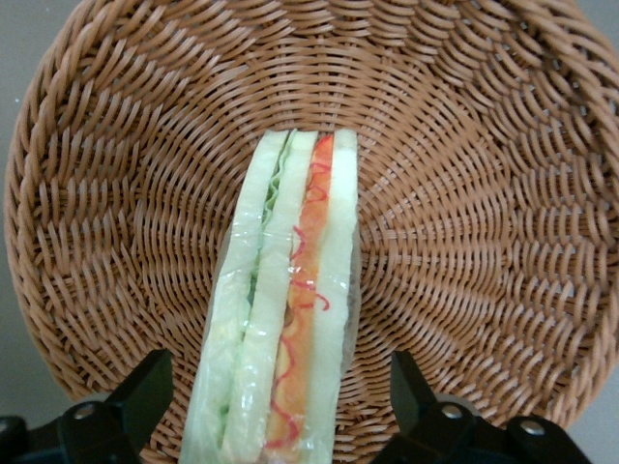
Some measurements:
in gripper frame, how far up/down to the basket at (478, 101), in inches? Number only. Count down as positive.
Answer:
-4.5
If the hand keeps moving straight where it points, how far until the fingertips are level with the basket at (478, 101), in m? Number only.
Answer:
0.044
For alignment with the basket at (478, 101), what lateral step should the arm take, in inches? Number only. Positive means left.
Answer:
-3.8
